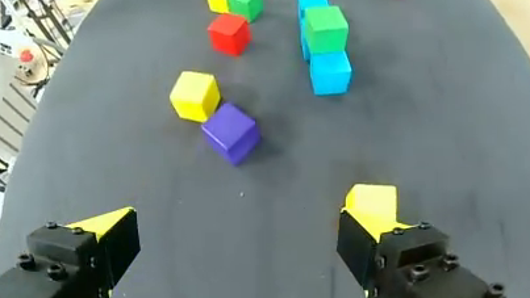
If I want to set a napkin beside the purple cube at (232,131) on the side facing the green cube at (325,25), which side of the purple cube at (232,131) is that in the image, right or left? right
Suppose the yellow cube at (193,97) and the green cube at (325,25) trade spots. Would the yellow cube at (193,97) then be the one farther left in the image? no
